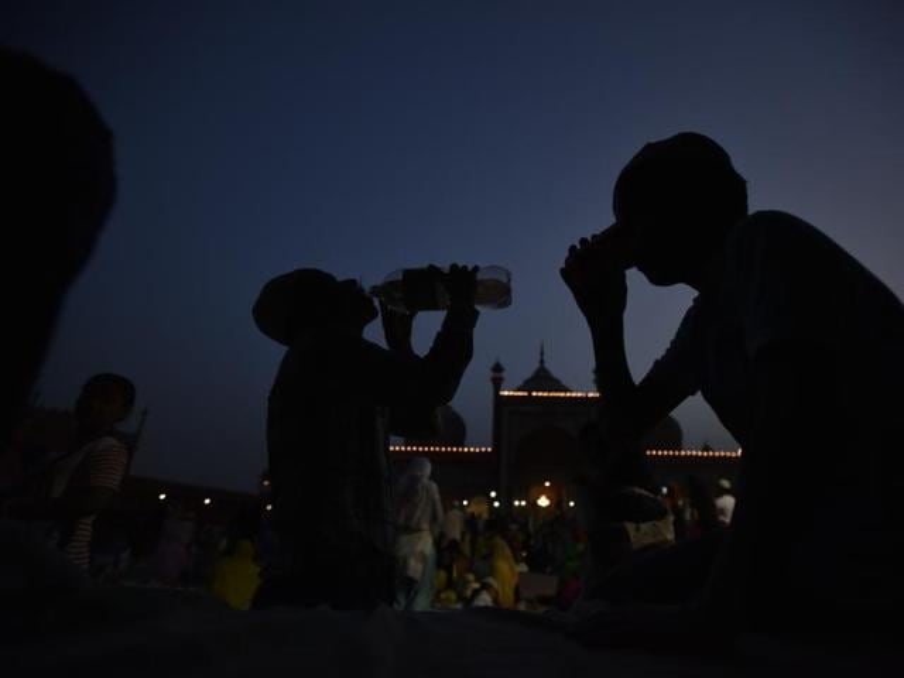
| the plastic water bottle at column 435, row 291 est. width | 0.10m |
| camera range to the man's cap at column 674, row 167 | 0.90m |
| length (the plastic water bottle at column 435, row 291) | 0.33m |
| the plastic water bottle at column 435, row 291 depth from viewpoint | 1.52m |
